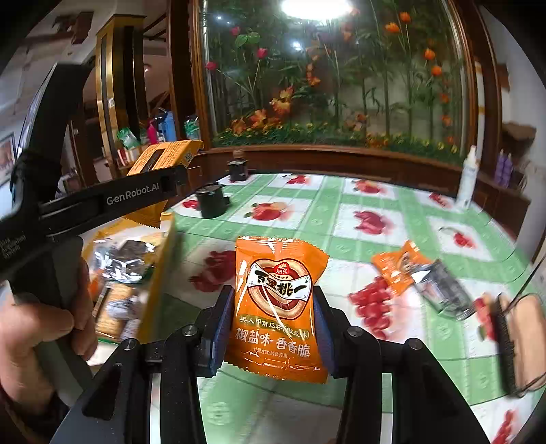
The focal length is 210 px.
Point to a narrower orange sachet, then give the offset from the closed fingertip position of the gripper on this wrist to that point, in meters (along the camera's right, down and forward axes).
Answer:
[276, 314], offset (0.002, 0.002, -0.031)

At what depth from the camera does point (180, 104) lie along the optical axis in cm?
126.7

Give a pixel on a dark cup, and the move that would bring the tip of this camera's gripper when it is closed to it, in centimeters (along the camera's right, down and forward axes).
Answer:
(212,202), offset (-11.7, -10.4, 27.9)

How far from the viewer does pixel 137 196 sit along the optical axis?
0.311 ft

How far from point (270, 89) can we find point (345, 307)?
4.322 feet

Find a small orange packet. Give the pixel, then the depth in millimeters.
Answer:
(392, 270), 235 millimeters

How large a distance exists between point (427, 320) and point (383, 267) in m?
0.094

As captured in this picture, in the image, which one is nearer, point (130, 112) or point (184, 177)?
point (184, 177)

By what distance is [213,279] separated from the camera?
274mm

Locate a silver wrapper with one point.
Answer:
(440, 287)

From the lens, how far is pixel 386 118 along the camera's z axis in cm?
96.9

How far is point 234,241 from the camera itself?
1.137 ft

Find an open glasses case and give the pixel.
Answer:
(519, 342)

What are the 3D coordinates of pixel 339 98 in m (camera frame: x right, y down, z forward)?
(0.412, -0.818, 1.003)

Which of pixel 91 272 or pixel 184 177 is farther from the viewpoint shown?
pixel 91 272

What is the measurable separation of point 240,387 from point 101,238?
0.393 meters

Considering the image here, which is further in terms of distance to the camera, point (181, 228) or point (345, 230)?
point (181, 228)

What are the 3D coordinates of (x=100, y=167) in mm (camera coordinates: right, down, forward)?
(-3410, -1375, 3033)

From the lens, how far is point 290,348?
0.090 m

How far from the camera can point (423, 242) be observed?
295mm

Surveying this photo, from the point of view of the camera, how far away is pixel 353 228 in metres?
0.351

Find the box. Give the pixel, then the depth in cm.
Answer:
(160, 273), 23.3 cm

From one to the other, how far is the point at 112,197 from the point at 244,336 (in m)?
0.095
